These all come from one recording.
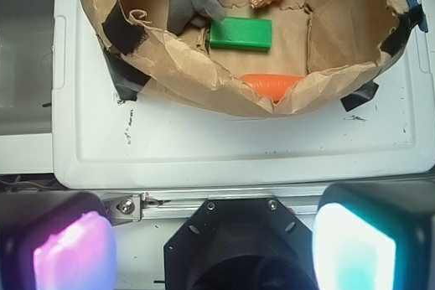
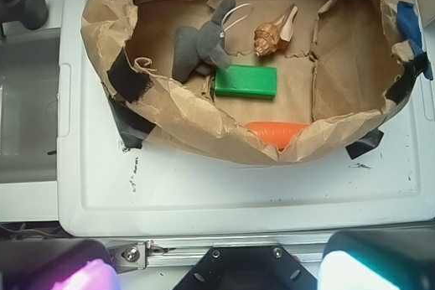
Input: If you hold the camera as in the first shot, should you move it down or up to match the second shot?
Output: up
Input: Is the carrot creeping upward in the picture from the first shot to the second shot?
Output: no
